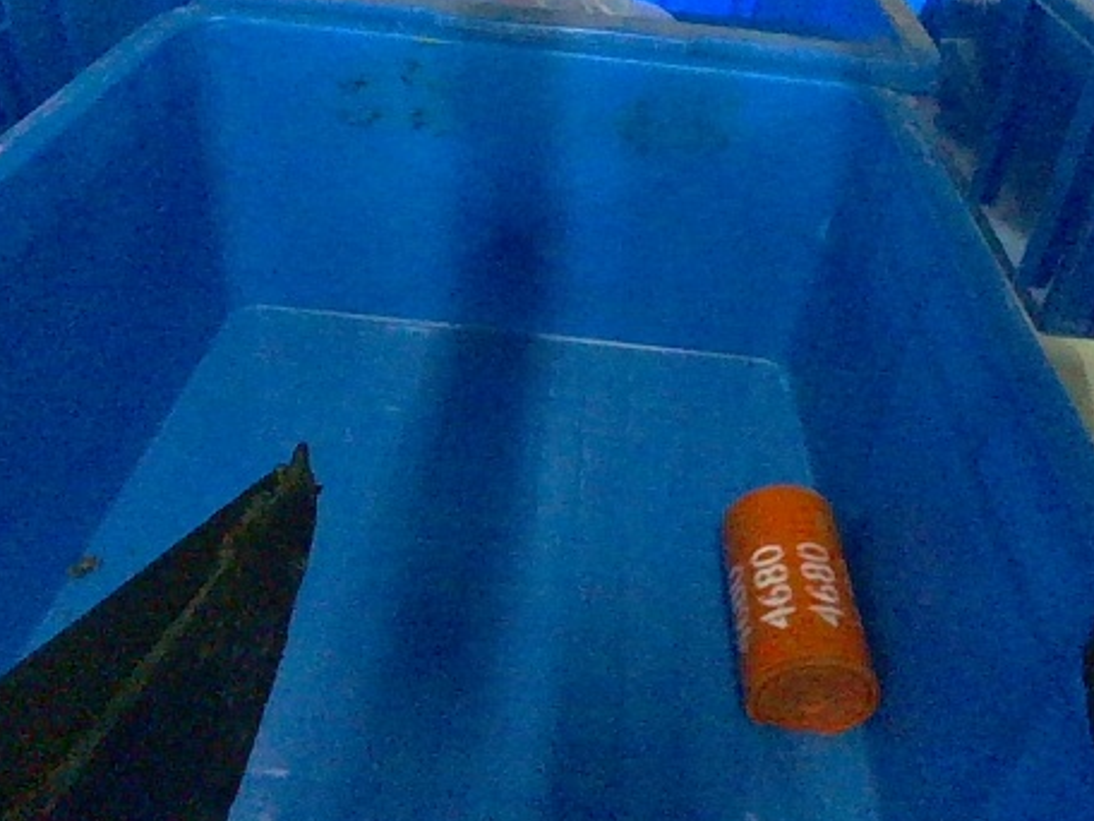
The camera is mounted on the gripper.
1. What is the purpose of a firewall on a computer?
A firewall monitors network traffic and blocks connections that are not permitted by its rules.
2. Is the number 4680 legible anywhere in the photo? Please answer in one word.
Yes
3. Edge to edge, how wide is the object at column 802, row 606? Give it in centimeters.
About 4.1 cm.
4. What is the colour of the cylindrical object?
Orange
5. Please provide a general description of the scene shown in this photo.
The photo looks into a nearly empty bin, with a single cylinder bearing printed digits resting towards the right. A dark, pointed gripper finger extends in from the lower left. The image is grainy, and parts of other containers appear to be visible beyond the rim.
